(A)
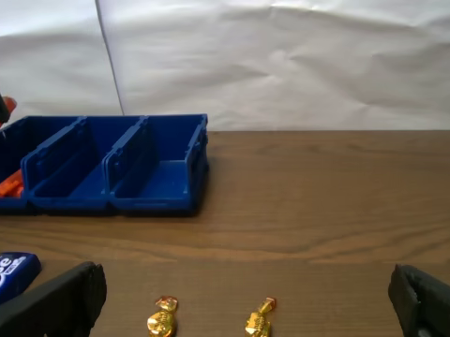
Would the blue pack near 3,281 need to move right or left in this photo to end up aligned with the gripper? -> right
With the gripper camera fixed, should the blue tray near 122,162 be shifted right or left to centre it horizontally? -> right
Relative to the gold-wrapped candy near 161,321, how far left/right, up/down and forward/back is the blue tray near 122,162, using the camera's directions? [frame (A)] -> 8.0 centimetres to the left, 13.9 centimetres up and 11.2 centimetres forward
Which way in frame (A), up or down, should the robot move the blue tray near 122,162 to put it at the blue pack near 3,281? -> down
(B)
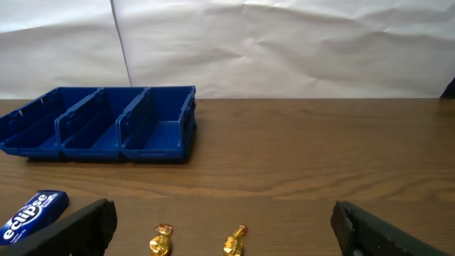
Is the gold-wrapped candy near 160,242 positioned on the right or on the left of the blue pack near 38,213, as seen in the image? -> right
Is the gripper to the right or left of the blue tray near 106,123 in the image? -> right
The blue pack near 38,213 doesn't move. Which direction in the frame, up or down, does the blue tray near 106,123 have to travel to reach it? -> down
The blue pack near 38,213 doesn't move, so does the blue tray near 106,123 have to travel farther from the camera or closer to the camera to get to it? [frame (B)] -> closer
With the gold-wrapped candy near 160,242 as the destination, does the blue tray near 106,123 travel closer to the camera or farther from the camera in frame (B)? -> closer
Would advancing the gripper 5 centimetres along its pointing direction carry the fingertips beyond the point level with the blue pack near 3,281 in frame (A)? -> no
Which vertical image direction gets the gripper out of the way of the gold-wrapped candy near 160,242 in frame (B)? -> up
